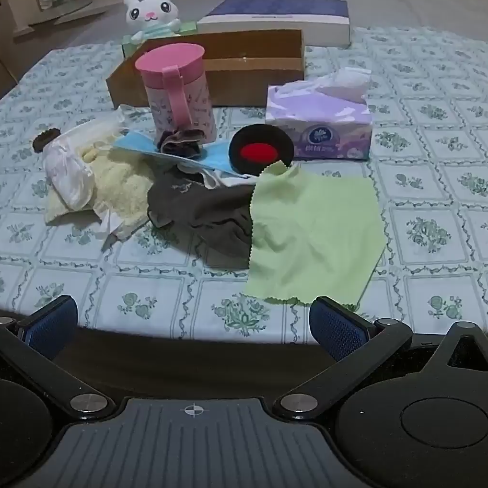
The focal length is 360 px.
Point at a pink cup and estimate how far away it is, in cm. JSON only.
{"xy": [171, 71], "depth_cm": 41.0}
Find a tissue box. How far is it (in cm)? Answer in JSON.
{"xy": [323, 125], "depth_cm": 40.7}
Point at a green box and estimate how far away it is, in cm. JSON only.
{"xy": [192, 23], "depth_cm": 81.8}
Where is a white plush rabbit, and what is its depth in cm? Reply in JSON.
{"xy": [147, 17], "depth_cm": 73.4}
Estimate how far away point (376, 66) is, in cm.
60.3
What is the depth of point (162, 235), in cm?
40.4
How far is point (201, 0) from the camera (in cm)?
117.4
